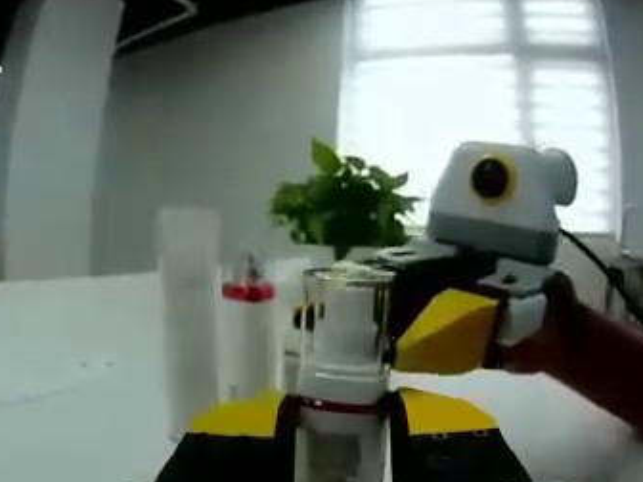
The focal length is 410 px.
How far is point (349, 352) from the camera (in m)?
0.116
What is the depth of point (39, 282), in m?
0.768
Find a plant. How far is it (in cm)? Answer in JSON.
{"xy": [347, 207], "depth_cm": 93.3}
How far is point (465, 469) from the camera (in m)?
0.065
